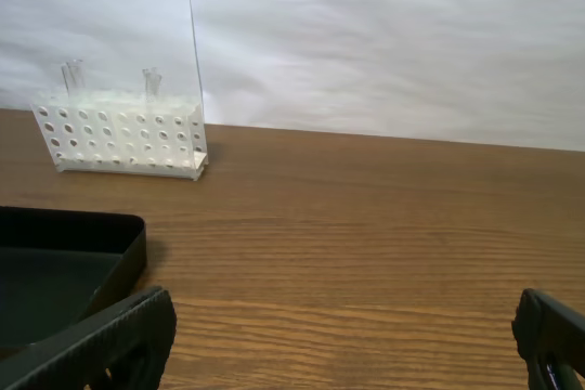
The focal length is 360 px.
Input: What about the black tray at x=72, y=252, within 60 cm of the jaw tips? Return a boolean.
Output: true
